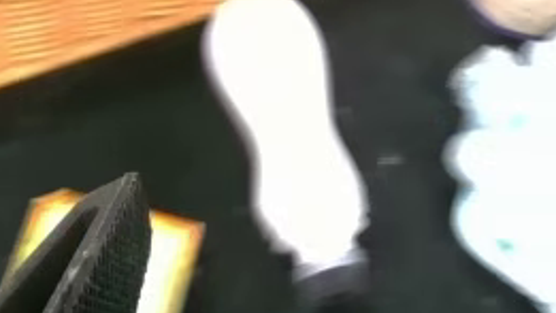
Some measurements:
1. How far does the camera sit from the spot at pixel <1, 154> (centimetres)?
It's roughly 31.4cm from the lens.
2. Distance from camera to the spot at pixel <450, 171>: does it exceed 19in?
No.
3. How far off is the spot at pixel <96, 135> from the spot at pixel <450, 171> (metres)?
My estimate is 0.174m.
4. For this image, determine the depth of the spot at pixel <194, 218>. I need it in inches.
The depth is 12.4in.
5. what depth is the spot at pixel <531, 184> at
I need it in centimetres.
Around 27.1cm.
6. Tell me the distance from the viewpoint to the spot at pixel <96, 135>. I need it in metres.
Its depth is about 0.326m.
